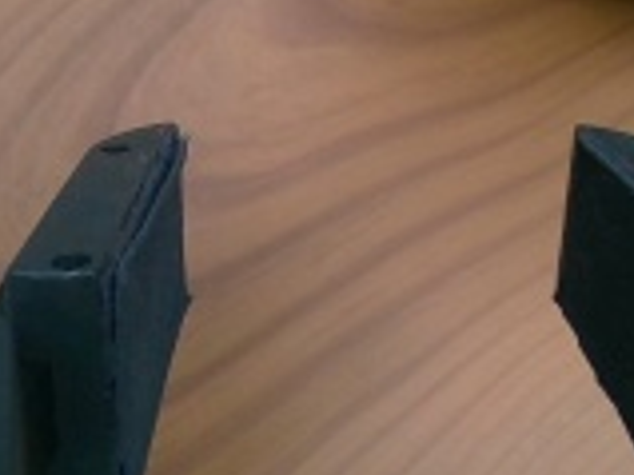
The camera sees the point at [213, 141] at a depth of 0.164 m.
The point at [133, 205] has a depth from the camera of 0.085 m.
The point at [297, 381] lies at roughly 0.159 m from the camera.
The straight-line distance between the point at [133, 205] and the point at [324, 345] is 0.082 m.
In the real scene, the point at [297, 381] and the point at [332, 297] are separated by 0.017 m, point to point.
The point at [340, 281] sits 0.165 m from the camera.
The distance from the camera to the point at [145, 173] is 0.092 m.
